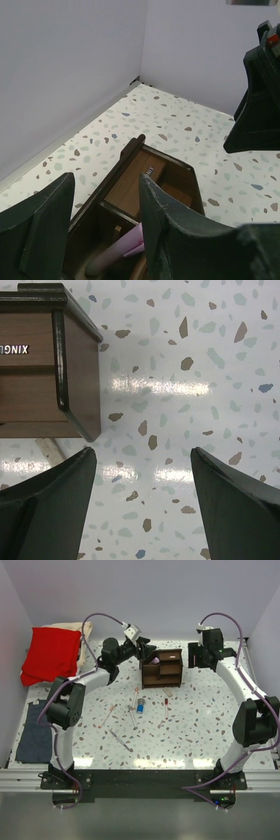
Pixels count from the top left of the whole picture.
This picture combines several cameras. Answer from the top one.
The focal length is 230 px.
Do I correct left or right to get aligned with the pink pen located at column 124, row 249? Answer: right
